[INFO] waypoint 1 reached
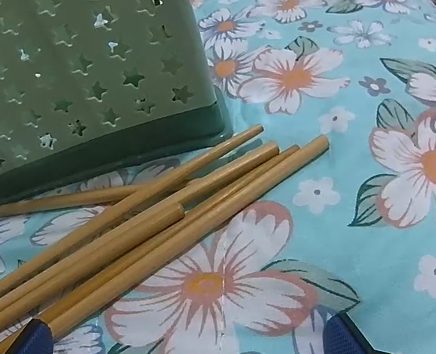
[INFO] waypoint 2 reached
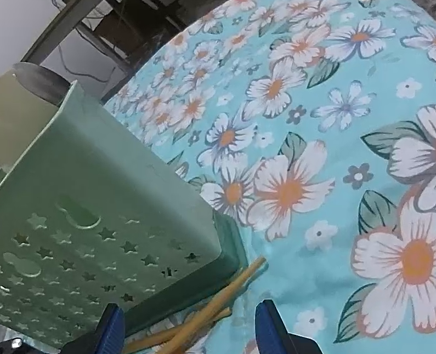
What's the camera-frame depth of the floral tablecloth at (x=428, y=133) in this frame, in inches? Around 6.4in
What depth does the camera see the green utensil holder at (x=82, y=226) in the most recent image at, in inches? Around 6.3in
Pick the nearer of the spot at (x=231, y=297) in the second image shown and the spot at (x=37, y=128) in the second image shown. The spot at (x=37, y=128) in the second image shown
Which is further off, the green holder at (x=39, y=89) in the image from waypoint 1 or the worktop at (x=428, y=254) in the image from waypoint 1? The green holder
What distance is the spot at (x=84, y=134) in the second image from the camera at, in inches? Around 5.3in
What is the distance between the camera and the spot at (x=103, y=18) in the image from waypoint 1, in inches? Around 4.9in
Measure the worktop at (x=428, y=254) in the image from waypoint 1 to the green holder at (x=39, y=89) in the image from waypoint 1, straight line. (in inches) Around 7.1in
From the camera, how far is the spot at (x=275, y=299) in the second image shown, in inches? Around 6.6in
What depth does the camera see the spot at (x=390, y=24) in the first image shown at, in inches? Around 8.6in
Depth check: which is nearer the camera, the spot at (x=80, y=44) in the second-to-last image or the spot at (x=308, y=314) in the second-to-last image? The spot at (x=308, y=314) in the second-to-last image
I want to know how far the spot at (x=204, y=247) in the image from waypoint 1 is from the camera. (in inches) Around 5.2in
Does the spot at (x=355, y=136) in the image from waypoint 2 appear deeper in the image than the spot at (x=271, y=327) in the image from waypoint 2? Yes
